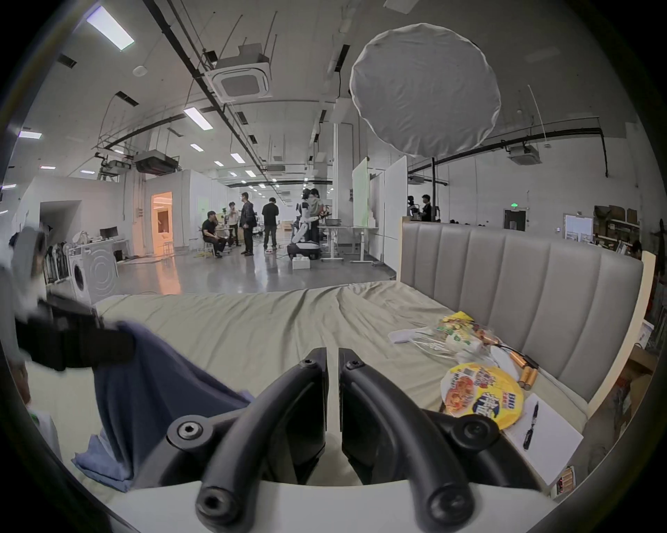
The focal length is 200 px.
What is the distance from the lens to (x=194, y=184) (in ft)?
18.18

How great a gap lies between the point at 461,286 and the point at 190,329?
100.9cm

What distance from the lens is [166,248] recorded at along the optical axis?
517.9 cm

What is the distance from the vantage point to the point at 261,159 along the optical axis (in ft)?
22.18

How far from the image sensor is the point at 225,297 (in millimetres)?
876

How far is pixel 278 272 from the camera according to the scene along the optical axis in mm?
3385

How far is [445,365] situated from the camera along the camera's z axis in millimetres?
417

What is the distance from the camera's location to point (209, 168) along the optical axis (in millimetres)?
6218

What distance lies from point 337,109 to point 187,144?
5.77 metres

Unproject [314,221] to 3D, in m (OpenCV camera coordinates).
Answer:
(-0.399, -0.971, 4.103)

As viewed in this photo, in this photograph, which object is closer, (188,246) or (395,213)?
(395,213)

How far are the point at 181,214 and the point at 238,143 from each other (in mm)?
3260

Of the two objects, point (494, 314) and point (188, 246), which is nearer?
point (494, 314)

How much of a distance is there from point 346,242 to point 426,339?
5296 mm

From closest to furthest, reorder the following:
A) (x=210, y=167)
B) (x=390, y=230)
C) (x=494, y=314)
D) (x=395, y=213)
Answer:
(x=494, y=314) < (x=395, y=213) < (x=390, y=230) < (x=210, y=167)

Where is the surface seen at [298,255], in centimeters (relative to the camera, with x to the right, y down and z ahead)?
(-70.9, -22.2, 393.6)

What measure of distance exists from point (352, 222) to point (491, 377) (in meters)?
5.77

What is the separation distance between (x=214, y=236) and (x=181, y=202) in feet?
9.84

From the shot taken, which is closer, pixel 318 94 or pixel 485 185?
pixel 318 94

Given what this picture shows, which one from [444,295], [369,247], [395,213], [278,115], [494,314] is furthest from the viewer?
[278,115]

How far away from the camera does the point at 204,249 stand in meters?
4.86

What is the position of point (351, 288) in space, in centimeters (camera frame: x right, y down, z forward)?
(9.4, 11.1, 102.1)

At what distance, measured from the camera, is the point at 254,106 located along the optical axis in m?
4.68
